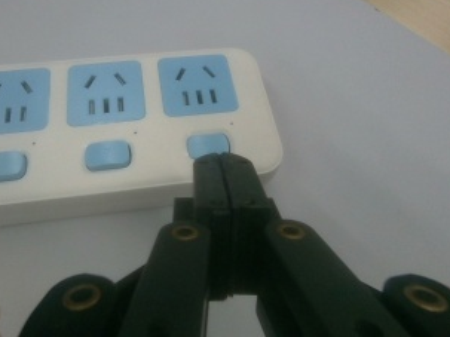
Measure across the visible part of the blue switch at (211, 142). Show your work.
True span ≈ 1.8 cm
Endpoints: (188, 147), (227, 140)
Span in the image = sqrt((227 - 188)^2 + (147 - 140)^2) = 40 px
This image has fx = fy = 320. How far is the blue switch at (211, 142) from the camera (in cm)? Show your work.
Depth = focal length * true span / span in the image = 320 * 1.8 / 40 = 14.4 cm
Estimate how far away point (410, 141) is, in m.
0.182
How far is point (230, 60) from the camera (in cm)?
16.2
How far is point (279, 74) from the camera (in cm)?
19.8
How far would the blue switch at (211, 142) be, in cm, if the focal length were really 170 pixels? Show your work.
Depth = focal length * true span / span in the image = 170 * 1.8 / 40 = 7.7 cm
